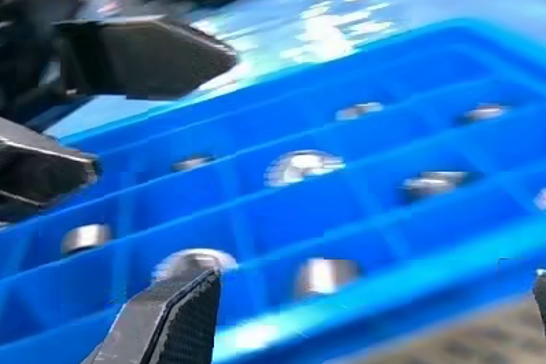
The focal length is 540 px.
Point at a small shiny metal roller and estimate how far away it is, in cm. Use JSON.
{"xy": [91, 236], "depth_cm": 24.4}
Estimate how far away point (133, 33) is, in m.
0.17
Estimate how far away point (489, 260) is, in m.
0.16
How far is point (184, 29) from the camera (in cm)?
17.3
